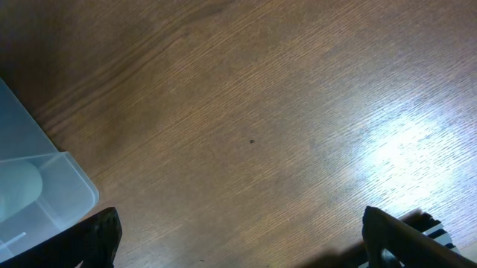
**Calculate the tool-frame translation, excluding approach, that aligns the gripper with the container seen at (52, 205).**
left by 23.1 cm; down by 13.5 cm

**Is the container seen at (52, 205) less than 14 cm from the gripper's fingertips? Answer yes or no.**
no

